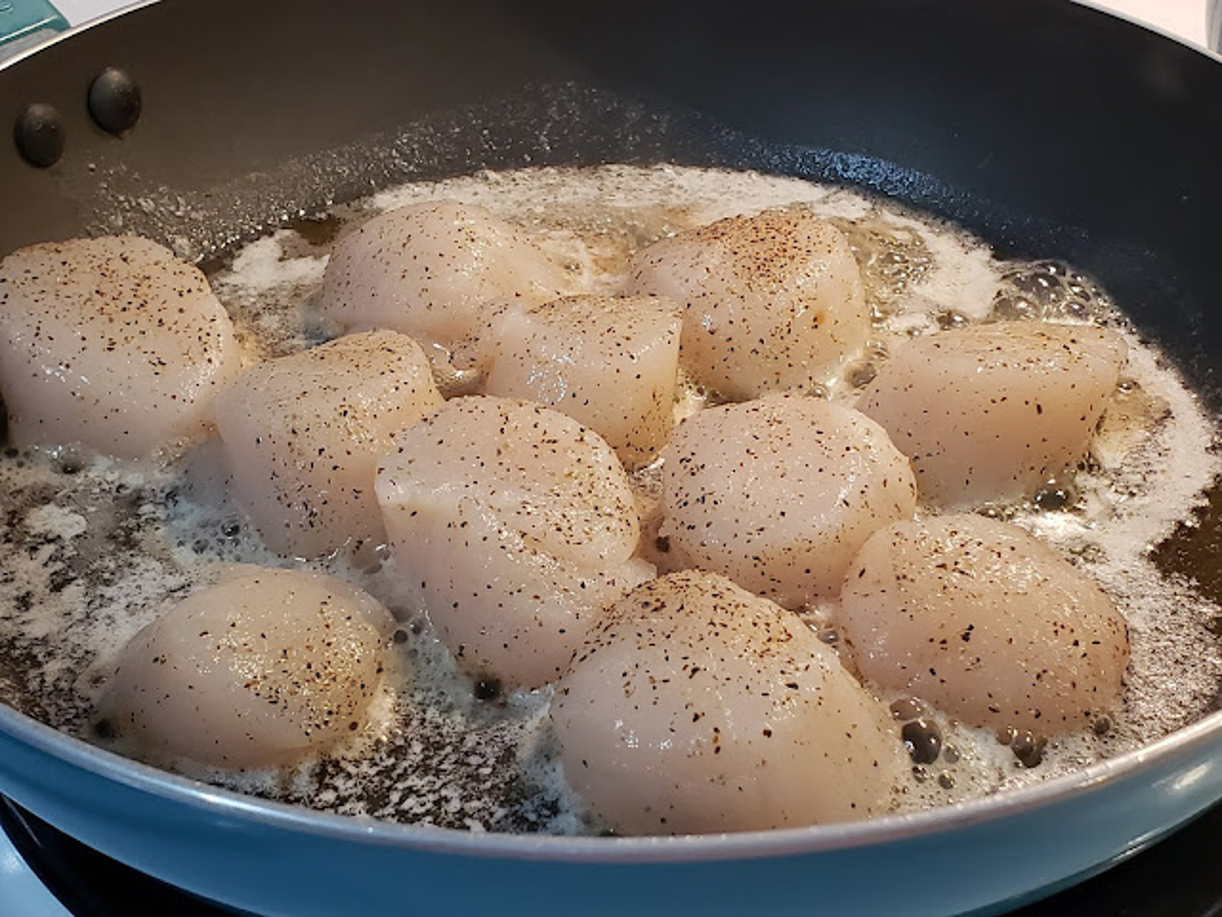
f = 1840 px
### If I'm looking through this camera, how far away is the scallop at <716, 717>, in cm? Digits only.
23.8

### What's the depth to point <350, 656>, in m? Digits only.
0.262

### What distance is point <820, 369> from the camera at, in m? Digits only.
0.323

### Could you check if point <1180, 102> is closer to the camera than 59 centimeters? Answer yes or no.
yes

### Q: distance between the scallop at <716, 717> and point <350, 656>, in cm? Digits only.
5.7

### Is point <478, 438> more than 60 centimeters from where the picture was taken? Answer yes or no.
no

